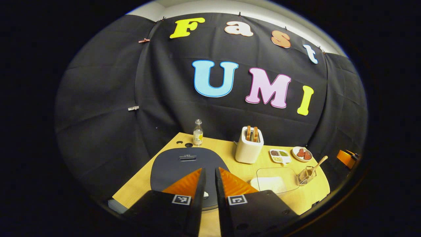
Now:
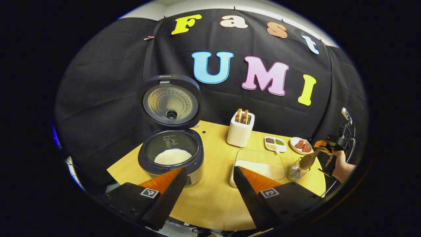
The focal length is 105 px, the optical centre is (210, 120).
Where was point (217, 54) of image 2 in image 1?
[221, 64]
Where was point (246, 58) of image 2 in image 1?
[251, 69]
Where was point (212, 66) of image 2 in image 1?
[215, 77]
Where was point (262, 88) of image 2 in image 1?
[265, 101]
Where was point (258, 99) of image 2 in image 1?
[260, 113]
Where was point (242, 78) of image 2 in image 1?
[245, 92]
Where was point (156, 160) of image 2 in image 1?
hidden
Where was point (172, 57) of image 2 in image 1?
[169, 64]
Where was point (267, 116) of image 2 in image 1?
[268, 128]
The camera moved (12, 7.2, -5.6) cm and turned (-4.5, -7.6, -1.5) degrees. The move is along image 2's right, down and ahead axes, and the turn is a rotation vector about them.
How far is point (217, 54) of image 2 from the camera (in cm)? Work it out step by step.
Match in image 1: (221, 64)
Lens distortion: too large to triangulate
Depth ~ 67.4 cm
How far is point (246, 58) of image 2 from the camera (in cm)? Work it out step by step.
Match in image 1: (251, 69)
Lens distortion: too large to triangulate
Depth ~ 62.7 cm
